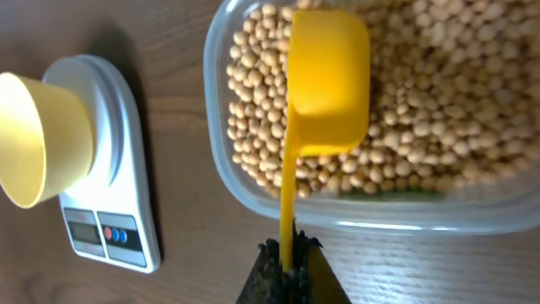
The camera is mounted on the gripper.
Q1. How far does the camera sit from the yellow scoop at (326, 75)? I need it in millimeters. Answer in a sentence.
A1. The estimated depth of the yellow scoop at (326, 75) from the camera is 120 millimeters.

Q2. Is point (109, 240) nearer to the point the photo was taken from than the beans at (444, 94)? True or false?
A2. false

Q3. From the beans at (444, 94), how far is the yellow scoop at (326, 75)? I need it in millimeters. Answer in a sentence.
A3. From the beans at (444, 94) to the yellow scoop at (326, 75) it is 56 millimeters.

Q4. i need the depth for point (131, 97)
I need it in millimeters. Answer in a sentence.
A4. Measured from the camera, point (131, 97) is 310 millimeters away.

